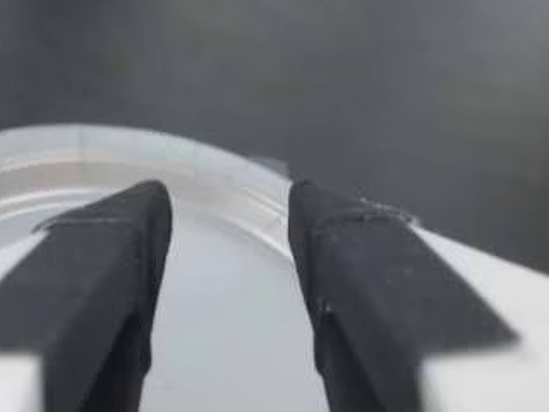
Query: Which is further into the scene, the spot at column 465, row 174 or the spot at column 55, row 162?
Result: spot at column 465, row 174
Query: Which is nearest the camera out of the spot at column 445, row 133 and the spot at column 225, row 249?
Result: spot at column 225, row 249
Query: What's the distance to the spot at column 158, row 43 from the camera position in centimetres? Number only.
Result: 52.2
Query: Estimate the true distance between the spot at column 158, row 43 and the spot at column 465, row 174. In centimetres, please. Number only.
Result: 16.0
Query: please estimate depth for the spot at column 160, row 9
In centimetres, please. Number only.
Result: 54.0
